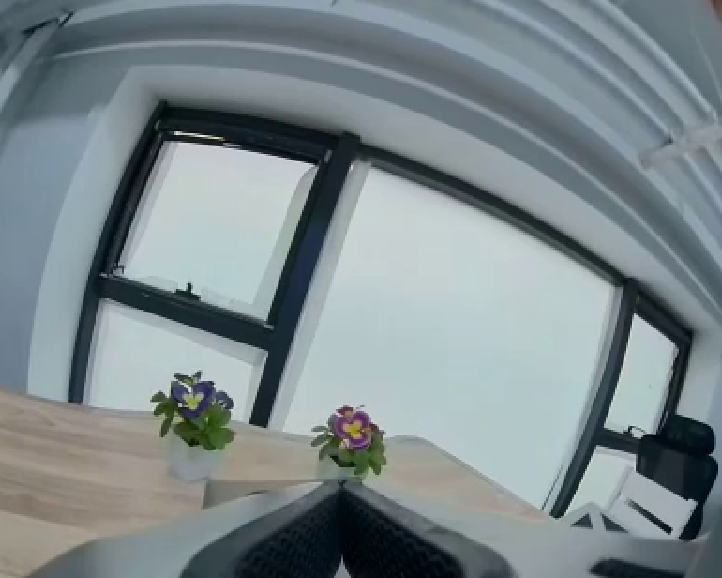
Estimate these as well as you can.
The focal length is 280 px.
Input: Is pixel (544,244) nearer than 90 centimeters to the camera or not? Yes or no?
Output: no
Input: Is pixel (490,359) nearer than 70 centimeters to the camera or not? Yes or no?
Output: no
Input: Is pixel (233,316) nearer than 70 centimeters to the camera or not? Yes or no?
Output: no
Input: Is pixel (531,235) nearer than 200 centimeters to the camera or not? Yes or no?
Output: yes
Input: Is pixel (173,438) nearer than 50 centimeters to the camera or not? Yes or no?
Output: yes
Input: Is pixel (233,151) nearer than 200 centimeters to the camera or not? Yes or no?
Output: yes
